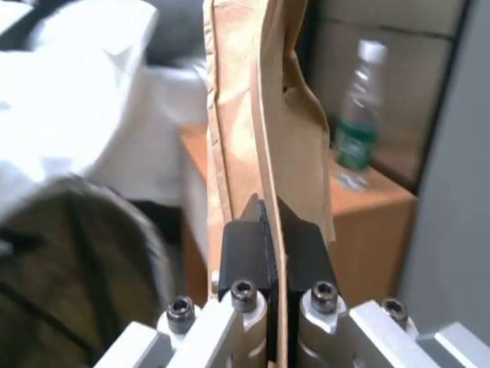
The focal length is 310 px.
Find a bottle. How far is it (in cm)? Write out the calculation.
Position in the image: (359, 120)
Opposite edges: (343, 101), (379, 109)
Size in pixels = sqrt((379 - 343)^2 + (109 - 101)^2) = 37 px
Actual size: about 5.8 cm
Distance = focal length * actual size / size in pixels = 310 * 5.8 / 37 = 48.6 cm
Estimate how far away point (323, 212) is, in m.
0.19
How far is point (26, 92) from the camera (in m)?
0.58
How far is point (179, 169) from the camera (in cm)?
76.3
